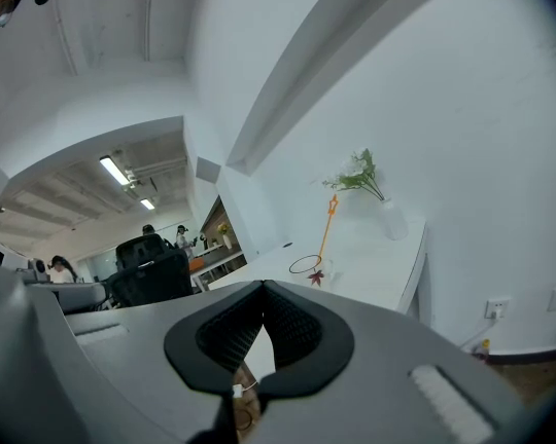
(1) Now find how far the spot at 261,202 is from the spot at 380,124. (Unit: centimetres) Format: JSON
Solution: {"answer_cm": 95.8}
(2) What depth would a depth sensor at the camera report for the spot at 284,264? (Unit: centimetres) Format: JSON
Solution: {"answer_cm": 67.4}
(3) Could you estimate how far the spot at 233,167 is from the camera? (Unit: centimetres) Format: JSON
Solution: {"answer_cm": 116.8}
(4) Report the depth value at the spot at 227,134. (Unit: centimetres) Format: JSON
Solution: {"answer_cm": 90.9}
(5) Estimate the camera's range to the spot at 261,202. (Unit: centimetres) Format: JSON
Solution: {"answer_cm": 121.8}
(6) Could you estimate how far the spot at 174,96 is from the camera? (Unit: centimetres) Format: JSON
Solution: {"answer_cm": 104.5}
